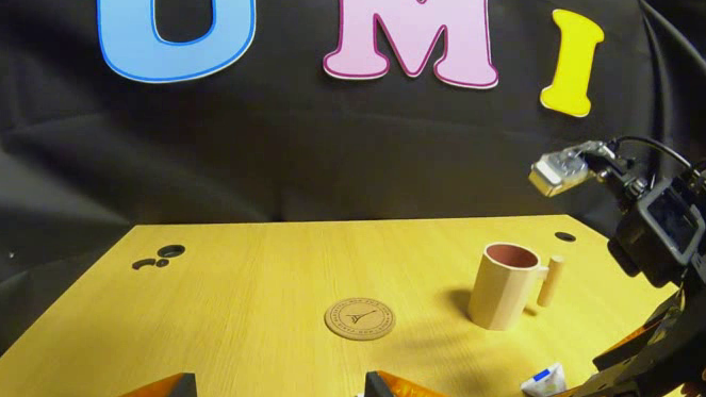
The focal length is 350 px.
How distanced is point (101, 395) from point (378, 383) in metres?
0.31

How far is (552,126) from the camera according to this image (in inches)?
28.00

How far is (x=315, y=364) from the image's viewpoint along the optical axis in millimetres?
336

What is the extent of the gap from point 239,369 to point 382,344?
17.3cm

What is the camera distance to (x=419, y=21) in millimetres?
559

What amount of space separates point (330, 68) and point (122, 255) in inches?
21.69

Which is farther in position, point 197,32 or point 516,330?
point 197,32

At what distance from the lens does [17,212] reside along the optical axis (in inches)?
17.11

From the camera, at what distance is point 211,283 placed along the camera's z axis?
47.5 cm

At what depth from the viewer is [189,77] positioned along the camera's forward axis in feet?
1.67

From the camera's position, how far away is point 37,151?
0.46m

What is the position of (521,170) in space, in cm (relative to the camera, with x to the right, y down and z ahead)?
(40.7, -8.2, 74.8)

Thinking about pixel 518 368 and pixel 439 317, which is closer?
pixel 518 368

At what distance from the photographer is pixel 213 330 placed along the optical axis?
36.9 cm

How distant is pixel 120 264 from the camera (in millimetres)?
495

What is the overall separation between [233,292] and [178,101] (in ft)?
1.29

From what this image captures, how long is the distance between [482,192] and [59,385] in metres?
0.86

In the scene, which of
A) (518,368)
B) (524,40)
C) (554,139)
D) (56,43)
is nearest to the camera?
(518,368)

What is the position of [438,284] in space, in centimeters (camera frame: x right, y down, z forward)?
(13.9, 14.9, 51.2)

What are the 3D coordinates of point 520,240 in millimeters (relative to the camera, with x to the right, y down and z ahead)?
(364, 90, 669)

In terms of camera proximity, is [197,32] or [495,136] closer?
[197,32]

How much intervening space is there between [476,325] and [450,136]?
0.43 m

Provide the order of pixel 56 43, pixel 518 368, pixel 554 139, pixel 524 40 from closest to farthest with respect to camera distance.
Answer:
pixel 518 368 < pixel 56 43 < pixel 524 40 < pixel 554 139
